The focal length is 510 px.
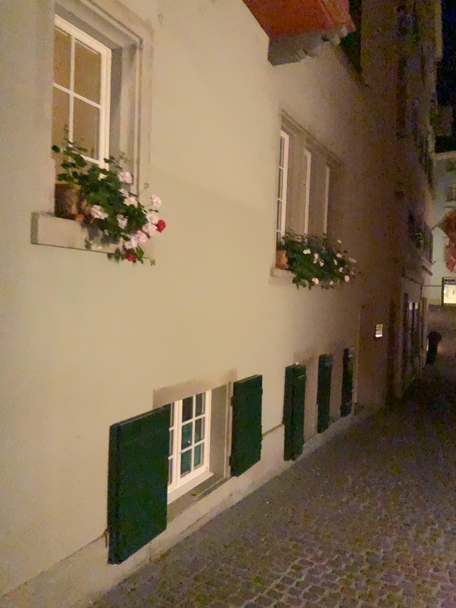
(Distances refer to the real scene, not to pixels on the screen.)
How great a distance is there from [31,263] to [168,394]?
5.10 ft

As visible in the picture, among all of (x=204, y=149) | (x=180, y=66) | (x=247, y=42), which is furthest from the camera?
(x=247, y=42)

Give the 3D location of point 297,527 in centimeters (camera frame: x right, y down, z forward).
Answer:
(55, 181, 398)

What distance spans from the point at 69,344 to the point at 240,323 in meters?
2.12

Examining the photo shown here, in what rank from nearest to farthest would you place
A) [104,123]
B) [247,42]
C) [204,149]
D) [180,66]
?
[104,123] < [180,66] < [204,149] < [247,42]

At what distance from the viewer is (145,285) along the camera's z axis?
130 inches

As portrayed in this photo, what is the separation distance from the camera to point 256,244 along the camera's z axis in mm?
4824

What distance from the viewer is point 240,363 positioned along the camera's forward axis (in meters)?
4.63

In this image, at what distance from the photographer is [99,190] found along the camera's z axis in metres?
2.55

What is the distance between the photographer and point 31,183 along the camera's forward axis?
7.91 ft

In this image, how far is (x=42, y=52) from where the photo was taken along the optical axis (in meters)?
2.47

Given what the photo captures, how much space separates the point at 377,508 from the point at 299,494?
70 cm

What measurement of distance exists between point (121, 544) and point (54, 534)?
55cm

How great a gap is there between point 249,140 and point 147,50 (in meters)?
1.64

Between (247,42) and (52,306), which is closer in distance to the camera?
(52,306)

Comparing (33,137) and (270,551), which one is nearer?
(33,137)

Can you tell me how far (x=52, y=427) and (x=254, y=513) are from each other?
227 cm

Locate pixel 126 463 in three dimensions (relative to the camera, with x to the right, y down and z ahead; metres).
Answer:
(-0.60, 0.99, 3.02)

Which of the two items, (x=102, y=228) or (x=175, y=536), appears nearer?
(x=102, y=228)

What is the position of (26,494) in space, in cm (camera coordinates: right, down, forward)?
(-97, 95, 245)

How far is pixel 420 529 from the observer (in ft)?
13.4

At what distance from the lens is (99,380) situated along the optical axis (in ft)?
9.64

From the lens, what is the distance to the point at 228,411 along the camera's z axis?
4.55 metres
